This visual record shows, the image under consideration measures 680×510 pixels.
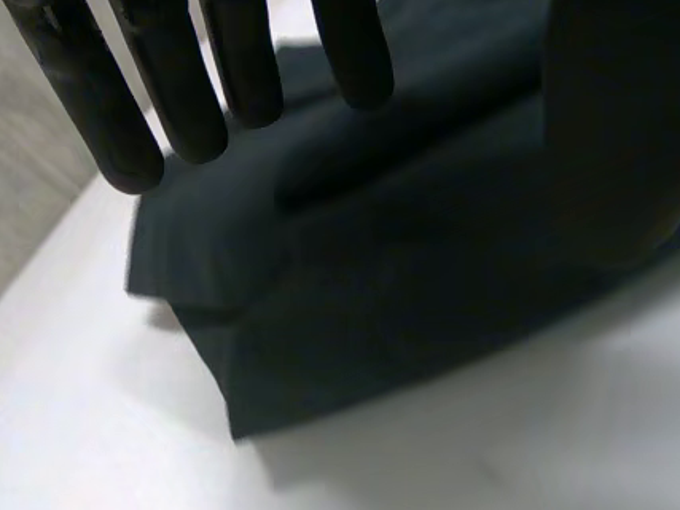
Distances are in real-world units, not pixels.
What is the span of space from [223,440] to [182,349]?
6.6 centimetres

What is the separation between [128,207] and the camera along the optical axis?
45.9 cm

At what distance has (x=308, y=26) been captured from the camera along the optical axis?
17.47 inches

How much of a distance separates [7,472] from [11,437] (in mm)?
27

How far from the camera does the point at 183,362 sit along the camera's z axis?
0.862 ft

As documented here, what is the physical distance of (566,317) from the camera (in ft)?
0.535

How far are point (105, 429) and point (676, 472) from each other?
0.221 m

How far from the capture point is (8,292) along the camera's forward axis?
1.783ft

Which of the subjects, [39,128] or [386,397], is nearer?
[386,397]

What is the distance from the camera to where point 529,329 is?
0.547ft

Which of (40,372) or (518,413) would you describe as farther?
(40,372)

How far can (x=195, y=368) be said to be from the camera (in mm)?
254

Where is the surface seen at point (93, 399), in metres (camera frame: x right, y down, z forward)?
(-0.116, 0.068, 0.293)

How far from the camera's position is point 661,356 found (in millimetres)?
141

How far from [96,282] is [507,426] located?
0.315 metres

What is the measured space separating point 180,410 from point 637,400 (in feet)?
0.541

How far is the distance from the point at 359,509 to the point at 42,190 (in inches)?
20.22

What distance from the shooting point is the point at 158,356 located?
0.918 feet

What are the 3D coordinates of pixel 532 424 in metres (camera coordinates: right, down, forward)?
(0.045, 0.040, 0.149)

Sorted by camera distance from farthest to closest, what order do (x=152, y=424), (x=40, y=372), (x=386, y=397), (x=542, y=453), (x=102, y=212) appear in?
(x=102, y=212) → (x=40, y=372) → (x=152, y=424) → (x=386, y=397) → (x=542, y=453)

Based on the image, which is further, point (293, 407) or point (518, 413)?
point (293, 407)

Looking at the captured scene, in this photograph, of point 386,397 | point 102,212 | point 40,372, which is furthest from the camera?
point 102,212

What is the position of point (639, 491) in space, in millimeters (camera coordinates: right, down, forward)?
(60, 47, 127)
